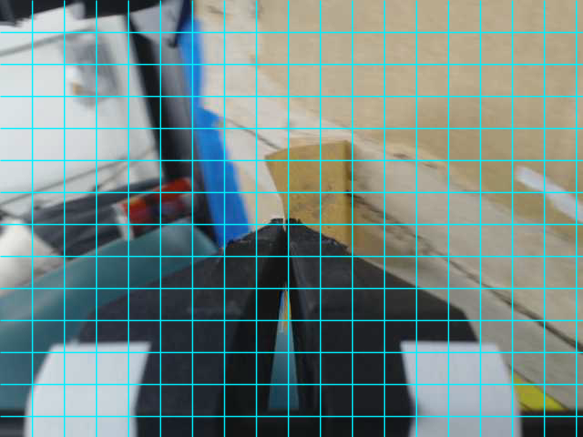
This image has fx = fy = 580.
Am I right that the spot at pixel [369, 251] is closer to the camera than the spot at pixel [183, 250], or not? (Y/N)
Y.
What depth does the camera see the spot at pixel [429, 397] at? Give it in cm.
6 cm.
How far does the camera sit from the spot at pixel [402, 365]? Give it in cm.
7 cm.
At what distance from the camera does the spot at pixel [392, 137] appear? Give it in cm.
16 cm.
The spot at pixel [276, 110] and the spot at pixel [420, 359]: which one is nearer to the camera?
The spot at pixel [420, 359].
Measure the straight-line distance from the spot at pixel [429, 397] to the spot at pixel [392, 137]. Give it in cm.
11 cm.
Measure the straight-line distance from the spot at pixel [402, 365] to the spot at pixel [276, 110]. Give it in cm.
16 cm.
